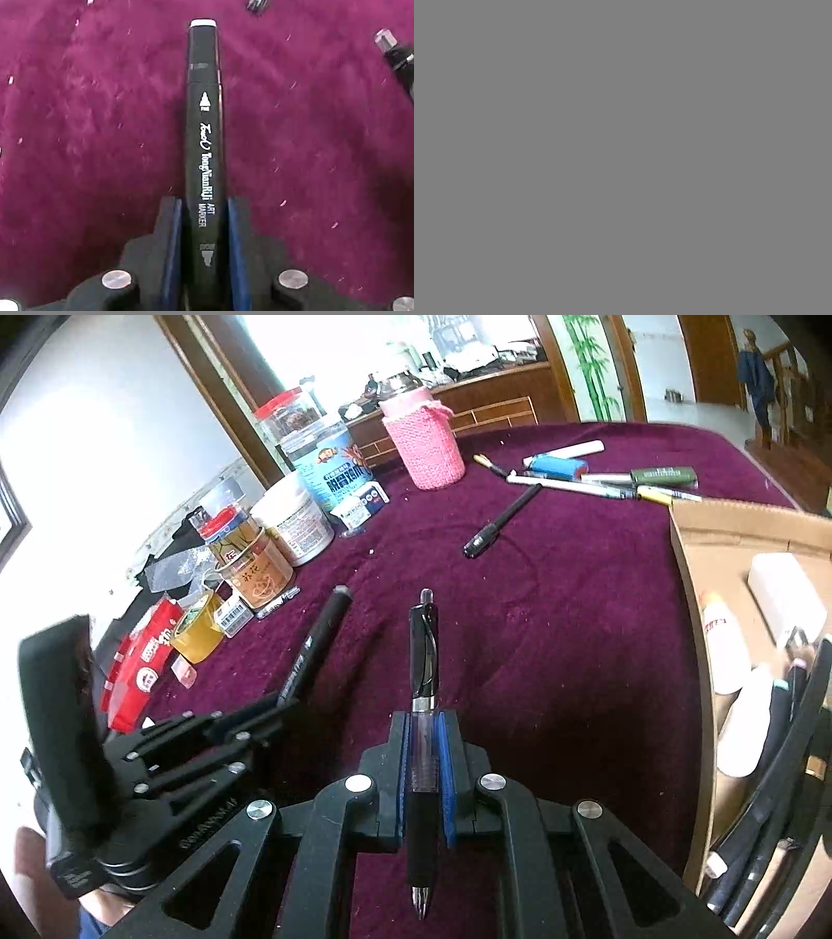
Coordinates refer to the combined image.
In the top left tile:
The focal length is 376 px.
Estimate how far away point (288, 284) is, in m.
0.076
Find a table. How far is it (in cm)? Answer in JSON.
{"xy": [39, 135], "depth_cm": 19.7}
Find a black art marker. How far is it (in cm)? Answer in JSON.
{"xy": [202, 148], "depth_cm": 12.8}
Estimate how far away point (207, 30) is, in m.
0.160
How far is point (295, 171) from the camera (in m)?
0.187
